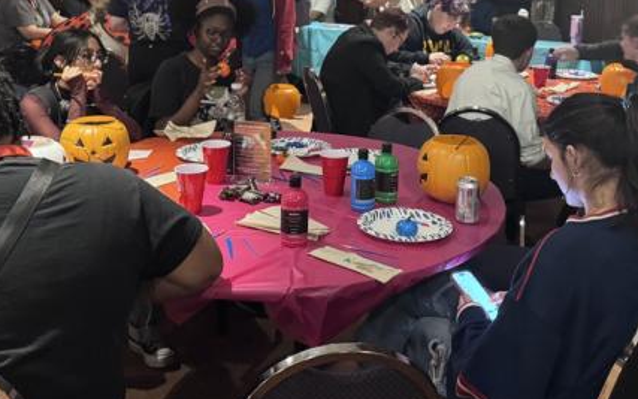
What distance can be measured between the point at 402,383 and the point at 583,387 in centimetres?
51

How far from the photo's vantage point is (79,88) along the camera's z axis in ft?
10.7

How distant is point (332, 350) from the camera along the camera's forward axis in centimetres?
157

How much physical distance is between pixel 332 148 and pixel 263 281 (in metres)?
1.25

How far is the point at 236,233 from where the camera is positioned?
2519 mm

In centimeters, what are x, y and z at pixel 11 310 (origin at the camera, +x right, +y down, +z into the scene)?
(-52, 19, 161)

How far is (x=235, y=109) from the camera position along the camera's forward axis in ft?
12.1

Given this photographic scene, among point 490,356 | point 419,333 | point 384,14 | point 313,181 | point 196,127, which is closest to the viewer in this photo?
point 490,356

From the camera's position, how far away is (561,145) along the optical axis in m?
2.12

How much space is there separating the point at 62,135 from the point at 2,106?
1128mm

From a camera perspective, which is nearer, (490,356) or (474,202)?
(490,356)

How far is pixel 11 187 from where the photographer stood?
64.1 inches

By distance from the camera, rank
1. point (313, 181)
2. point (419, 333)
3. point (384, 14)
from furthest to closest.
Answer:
1. point (384, 14)
2. point (313, 181)
3. point (419, 333)

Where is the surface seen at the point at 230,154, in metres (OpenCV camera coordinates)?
(-0.28, -0.14, 3.04)

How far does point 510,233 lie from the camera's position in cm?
412

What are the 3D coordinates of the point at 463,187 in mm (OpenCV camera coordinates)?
(403, -34, 2641)

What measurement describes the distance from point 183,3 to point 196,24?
38.9 inches

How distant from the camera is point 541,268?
193cm

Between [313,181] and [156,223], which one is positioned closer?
[156,223]

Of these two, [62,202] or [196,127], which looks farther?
[196,127]

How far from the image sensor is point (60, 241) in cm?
163

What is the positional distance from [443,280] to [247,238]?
56cm

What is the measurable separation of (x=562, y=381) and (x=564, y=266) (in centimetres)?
25
